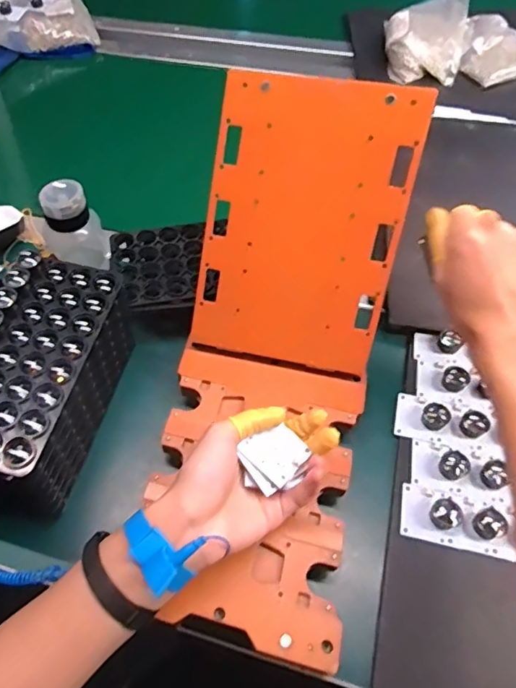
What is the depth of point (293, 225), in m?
0.427
